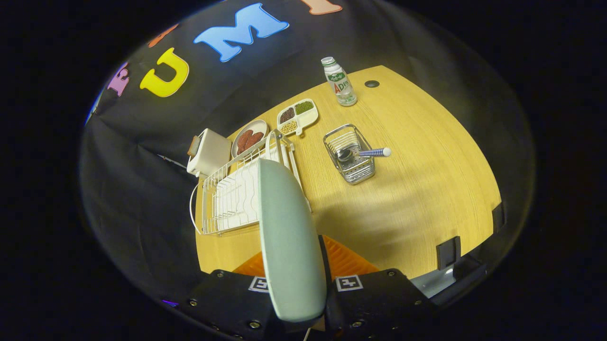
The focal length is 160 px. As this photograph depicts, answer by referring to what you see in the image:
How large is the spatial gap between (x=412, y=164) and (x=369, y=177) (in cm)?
10.6

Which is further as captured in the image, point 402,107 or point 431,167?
point 402,107

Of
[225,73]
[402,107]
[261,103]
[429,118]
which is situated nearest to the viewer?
[429,118]

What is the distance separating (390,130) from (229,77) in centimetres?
69.6

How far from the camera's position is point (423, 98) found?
12.22 inches

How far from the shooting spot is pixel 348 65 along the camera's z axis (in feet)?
1.779

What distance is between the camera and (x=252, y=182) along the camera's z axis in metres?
0.486

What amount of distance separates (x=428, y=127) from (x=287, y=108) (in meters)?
0.499

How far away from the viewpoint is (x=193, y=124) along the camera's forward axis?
649 mm

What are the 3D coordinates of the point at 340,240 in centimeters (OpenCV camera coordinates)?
(6.7, 15.2, 29.0)

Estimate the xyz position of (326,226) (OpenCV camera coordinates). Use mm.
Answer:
(41, 125, 320)

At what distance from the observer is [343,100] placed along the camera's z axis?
1.346ft

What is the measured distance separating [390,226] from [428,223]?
0.264ft

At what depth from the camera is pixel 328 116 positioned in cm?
45.9

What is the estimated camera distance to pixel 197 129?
68.9 centimetres

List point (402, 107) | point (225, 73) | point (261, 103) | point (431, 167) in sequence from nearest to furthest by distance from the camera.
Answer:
point (431, 167), point (402, 107), point (225, 73), point (261, 103)

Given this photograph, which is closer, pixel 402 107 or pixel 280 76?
pixel 402 107

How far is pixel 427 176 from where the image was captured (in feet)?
0.829

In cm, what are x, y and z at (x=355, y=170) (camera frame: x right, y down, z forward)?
(9.4, -1.5, 29.9)

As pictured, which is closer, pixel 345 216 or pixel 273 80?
pixel 345 216

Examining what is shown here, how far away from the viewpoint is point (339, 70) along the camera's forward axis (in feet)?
0.998

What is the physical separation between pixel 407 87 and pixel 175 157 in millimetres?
1348

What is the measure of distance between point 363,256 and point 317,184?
217 millimetres
